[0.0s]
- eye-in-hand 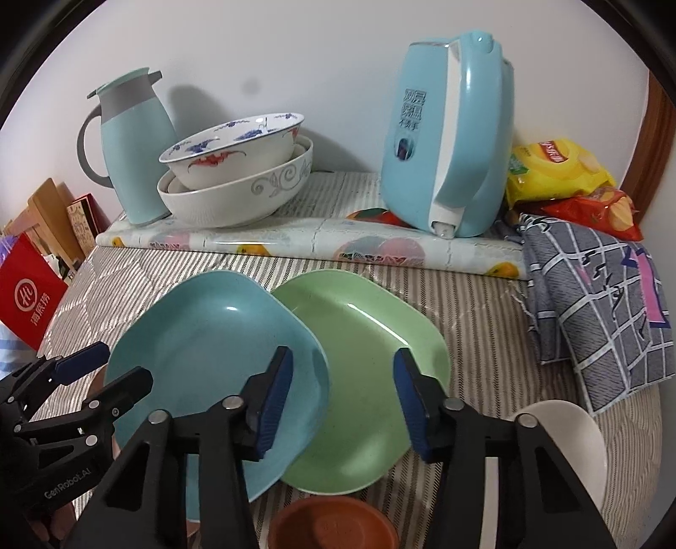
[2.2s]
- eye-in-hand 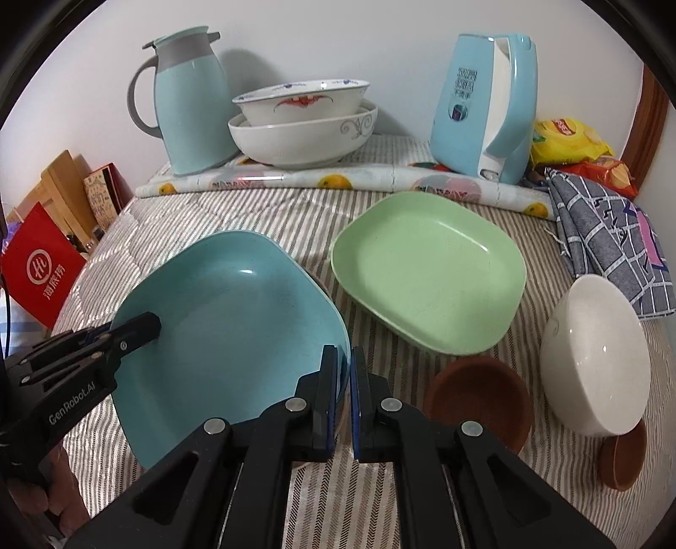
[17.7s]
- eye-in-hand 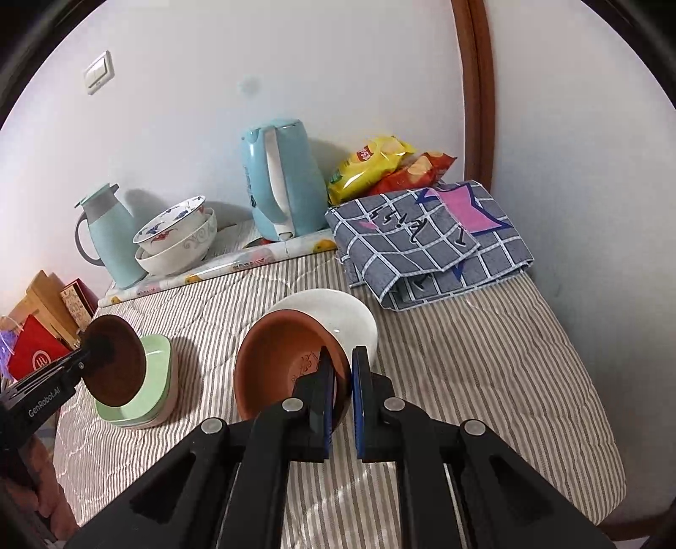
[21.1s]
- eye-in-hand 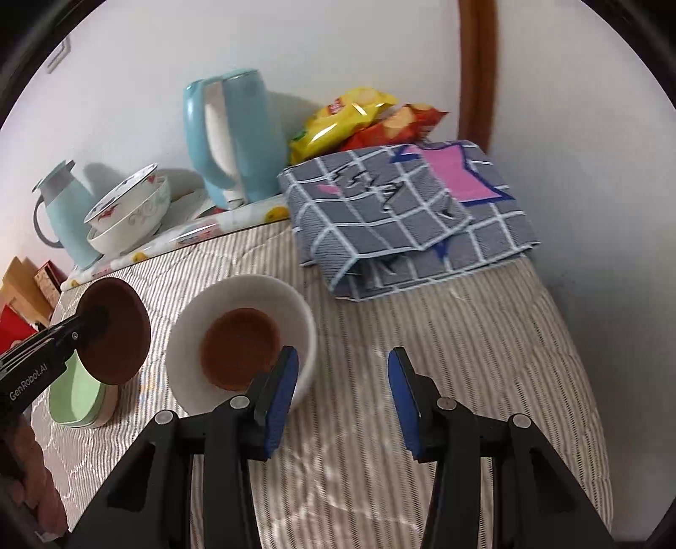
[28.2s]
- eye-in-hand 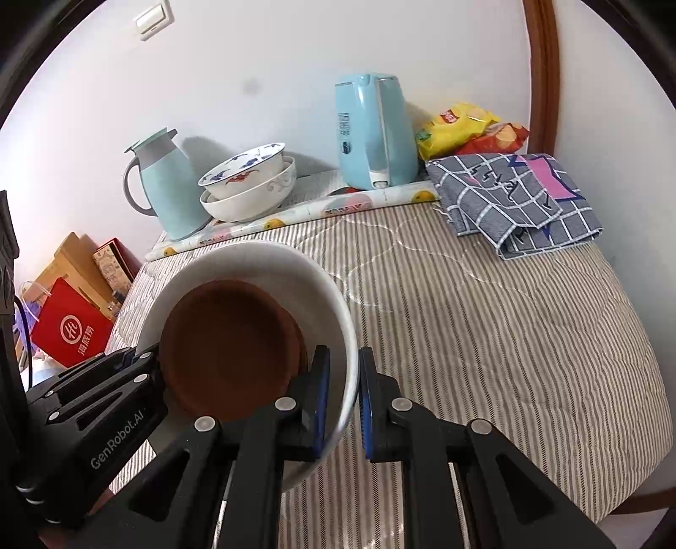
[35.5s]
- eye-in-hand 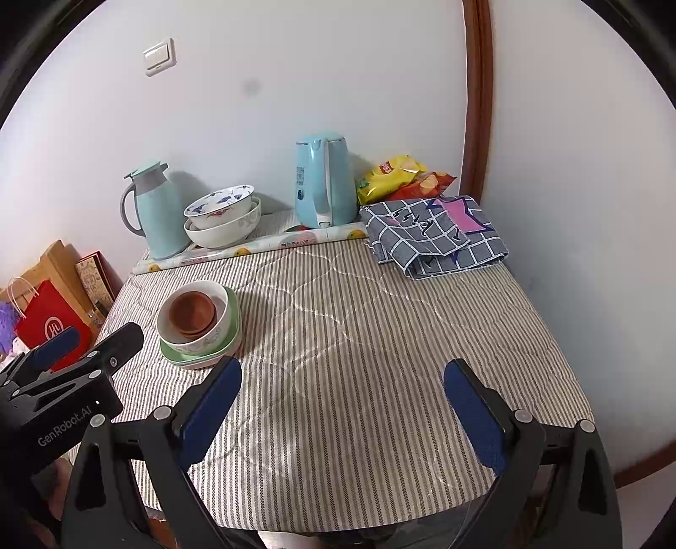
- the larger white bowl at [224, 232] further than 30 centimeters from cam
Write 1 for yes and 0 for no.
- 1
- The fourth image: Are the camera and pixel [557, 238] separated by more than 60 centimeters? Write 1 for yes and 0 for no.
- 0
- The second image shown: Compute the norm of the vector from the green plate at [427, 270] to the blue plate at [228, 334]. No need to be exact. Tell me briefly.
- 16 centimeters
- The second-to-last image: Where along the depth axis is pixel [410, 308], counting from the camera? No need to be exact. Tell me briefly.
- About 28 centimeters.
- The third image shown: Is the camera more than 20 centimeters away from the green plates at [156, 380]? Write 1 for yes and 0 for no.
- 1
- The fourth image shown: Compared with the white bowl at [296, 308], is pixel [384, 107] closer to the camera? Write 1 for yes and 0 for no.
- 0
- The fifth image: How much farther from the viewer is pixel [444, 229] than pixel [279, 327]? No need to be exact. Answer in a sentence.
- Pixel [444, 229] is farther by 24 centimeters.
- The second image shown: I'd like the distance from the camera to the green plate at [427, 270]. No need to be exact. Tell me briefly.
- Around 22 centimeters.
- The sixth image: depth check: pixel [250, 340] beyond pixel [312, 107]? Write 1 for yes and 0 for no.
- 0
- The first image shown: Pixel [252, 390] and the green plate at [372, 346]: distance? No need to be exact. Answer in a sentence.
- My estimate is 13 centimeters.
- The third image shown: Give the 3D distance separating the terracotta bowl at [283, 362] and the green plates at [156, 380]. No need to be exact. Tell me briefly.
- Looks like 28 centimeters.
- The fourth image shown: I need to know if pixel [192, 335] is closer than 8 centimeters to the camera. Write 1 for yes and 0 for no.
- 0
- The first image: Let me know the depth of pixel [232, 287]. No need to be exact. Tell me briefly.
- Estimated at 17 centimeters.
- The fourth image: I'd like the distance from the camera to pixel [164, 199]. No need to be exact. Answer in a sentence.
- It's 35 centimeters away.
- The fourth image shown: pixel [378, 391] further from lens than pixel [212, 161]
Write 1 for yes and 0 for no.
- 0
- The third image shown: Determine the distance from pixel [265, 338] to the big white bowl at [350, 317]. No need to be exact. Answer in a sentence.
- My estimate is 15 centimeters.
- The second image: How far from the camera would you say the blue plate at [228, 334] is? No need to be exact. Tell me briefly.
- Estimated at 15 centimeters.
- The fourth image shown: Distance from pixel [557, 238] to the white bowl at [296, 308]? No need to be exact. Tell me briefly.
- Estimated: 41 centimeters.
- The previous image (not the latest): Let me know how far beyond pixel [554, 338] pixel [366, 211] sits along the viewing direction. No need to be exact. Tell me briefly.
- by 20 centimeters
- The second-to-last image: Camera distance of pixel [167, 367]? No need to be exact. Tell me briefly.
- About 10 centimeters.
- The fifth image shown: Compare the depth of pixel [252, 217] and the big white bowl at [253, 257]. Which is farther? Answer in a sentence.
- Pixel [252, 217] sits farther back.
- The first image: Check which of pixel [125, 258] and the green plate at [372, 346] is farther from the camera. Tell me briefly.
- Pixel [125, 258], I'd say.
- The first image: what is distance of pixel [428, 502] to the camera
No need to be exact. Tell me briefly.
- 12 centimeters from the camera.
